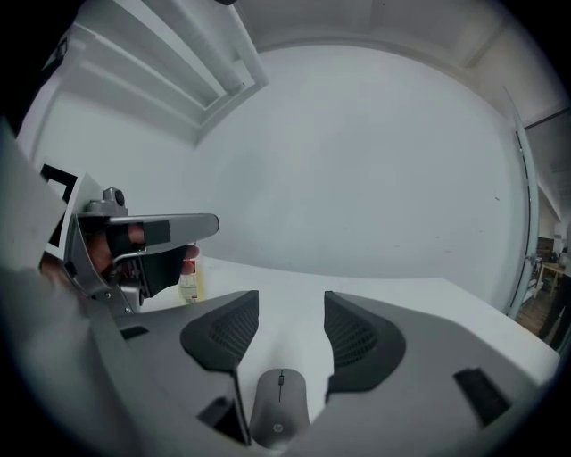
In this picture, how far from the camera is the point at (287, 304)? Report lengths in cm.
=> 33.3 cm
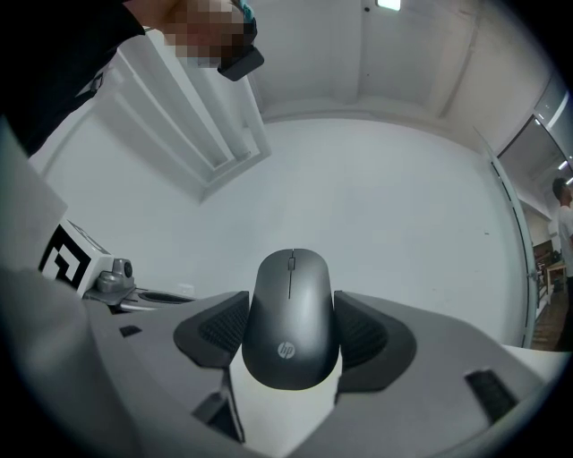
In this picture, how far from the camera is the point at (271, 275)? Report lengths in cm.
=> 9.8 cm
